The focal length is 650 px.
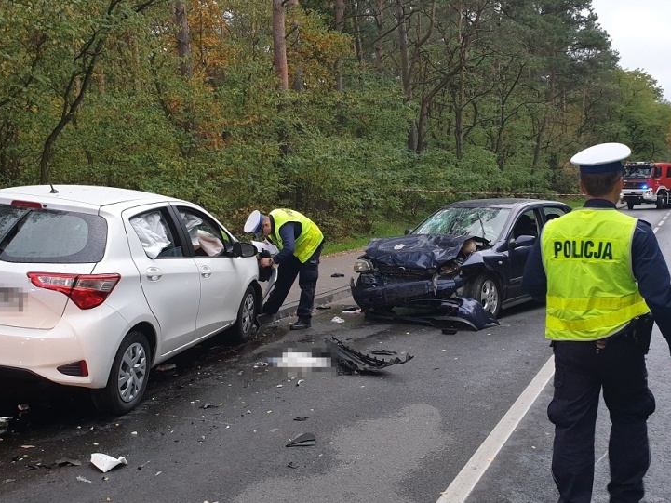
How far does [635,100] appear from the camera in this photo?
63.7 meters

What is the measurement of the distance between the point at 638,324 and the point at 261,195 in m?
13.1

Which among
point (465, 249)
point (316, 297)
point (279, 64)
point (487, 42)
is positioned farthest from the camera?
point (487, 42)

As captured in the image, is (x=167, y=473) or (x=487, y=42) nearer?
(x=167, y=473)

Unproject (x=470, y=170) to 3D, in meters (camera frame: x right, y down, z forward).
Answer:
(5.89, -3.55, 29.11)

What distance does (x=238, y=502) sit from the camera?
3584 millimetres

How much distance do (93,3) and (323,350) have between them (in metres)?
6.74

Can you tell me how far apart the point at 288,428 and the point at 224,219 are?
419 inches

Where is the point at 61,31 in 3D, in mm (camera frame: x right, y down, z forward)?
(-3899, -3146, 9081)

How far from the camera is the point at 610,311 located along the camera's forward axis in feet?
10.6

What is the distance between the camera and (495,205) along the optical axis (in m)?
9.64

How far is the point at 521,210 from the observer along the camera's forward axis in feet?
31.1

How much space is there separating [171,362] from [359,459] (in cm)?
307

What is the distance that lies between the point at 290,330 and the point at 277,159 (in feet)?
29.4

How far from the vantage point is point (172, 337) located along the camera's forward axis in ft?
18.3

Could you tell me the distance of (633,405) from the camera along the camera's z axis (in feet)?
10.8

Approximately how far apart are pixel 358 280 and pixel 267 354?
2158 mm

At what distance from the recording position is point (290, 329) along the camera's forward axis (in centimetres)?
825

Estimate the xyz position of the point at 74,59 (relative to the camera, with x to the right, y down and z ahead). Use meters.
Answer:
(-4.06, -3.01, 9.95)

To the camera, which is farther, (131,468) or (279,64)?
(279,64)

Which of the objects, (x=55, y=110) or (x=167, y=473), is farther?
(x=55, y=110)

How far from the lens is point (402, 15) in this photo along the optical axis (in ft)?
89.0

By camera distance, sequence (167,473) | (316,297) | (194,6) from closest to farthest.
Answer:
(167,473) → (316,297) → (194,6)
